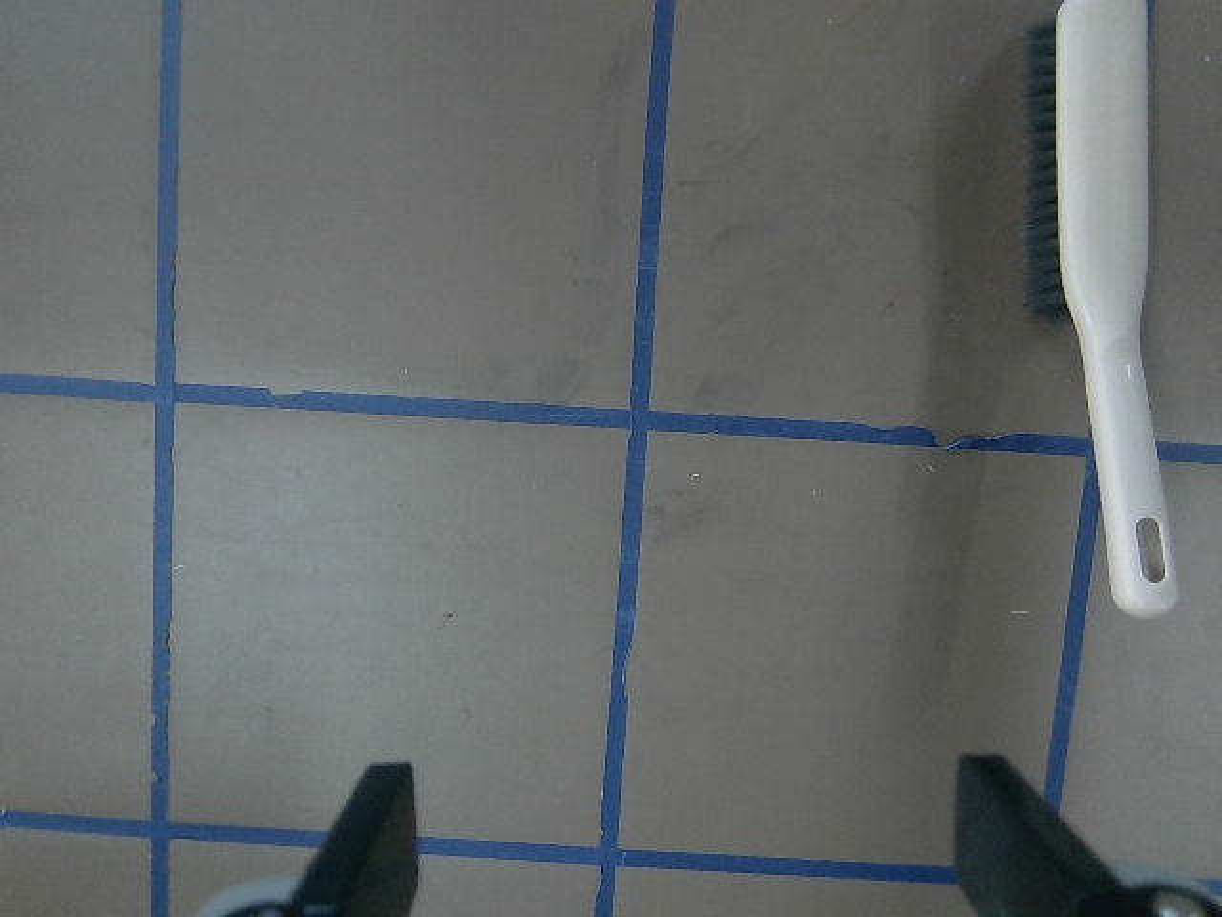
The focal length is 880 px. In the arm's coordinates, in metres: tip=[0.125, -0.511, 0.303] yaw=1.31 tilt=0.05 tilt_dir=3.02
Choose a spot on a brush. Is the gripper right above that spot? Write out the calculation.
Brush: at (1089, 234)
Spot straight below the gripper: (644, 542)
Gap right in the image ≈ 0.201 m
Gap up in the image ≈ 0.146 m
Image right, in the arm's axes = (cos(yaw), sin(yaw)) = (cos(1.31), sin(1.31)) = (0.258, 0.966)
Image up, in the arm's axes = (-sin(yaw), cos(yaw)) = (-0.966, 0.258)
Move = gap right * image right + gap up * image up = 0.201 * (0.258, 0.966) + 0.146 * (-0.966, 0.258) = (-0.089, 0.232) m
New position = tip + move = (0.125, -0.511) + (-0.089, 0.232) = (0.036, -0.279) m
Distance to move = sqrt((-0.089)^2 + 0.232^2) = 0.248 m
Lined up (within 0.02 m)? 0.248 >= 0.02, so no
